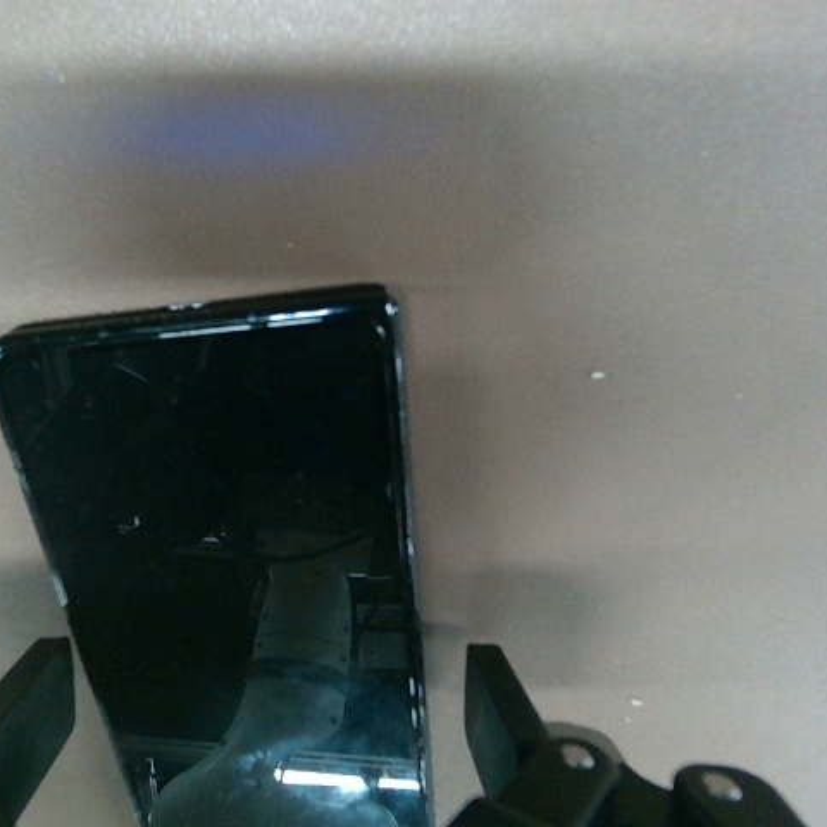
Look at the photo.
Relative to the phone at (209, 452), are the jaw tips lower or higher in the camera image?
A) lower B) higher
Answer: A
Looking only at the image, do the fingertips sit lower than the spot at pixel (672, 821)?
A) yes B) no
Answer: B
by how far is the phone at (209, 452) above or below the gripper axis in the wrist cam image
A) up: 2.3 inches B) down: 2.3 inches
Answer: A
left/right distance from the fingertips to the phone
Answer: left: 0.4 inches
